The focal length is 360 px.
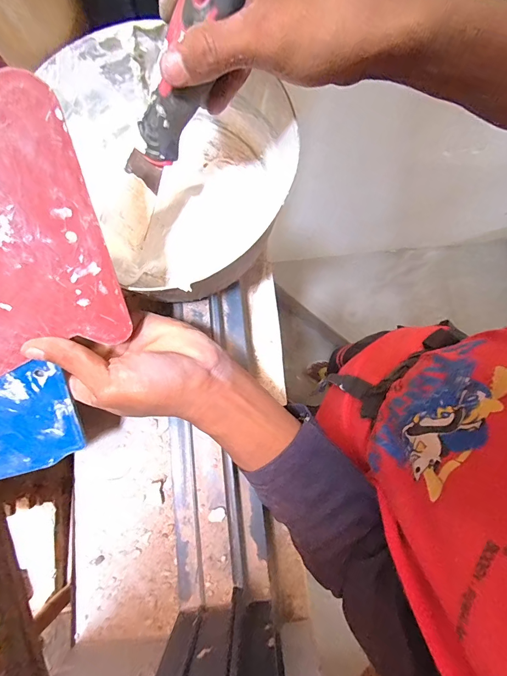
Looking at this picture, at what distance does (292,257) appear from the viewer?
48.66 inches

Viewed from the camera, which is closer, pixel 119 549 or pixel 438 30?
pixel 438 30

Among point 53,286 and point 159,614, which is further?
point 159,614

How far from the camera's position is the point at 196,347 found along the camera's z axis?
0.769ft

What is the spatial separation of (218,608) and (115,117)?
400mm

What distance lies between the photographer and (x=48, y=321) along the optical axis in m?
0.215

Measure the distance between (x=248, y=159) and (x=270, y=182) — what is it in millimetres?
82

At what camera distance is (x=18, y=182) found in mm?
174

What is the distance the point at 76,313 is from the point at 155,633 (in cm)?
28.0

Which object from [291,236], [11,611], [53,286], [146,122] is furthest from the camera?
[291,236]

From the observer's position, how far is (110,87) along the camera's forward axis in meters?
0.278

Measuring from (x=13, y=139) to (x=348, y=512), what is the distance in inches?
12.06

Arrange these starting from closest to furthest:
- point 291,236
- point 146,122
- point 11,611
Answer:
1. point 146,122
2. point 11,611
3. point 291,236

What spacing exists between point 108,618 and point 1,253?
308mm

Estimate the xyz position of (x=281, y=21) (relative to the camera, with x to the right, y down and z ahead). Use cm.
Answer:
(1.4, -15.0, 17.1)

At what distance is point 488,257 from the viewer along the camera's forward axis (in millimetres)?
1186

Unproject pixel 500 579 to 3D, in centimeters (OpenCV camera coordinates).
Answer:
(11.6, 11.3, 16.3)

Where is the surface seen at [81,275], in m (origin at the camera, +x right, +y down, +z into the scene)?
(-0.097, -0.035, 0.203)

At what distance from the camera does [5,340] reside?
0.218 m

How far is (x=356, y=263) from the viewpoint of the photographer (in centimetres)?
125.9

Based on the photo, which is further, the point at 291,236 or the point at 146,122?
the point at 291,236

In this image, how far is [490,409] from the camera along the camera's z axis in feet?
0.756

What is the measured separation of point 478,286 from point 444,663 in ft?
4.135
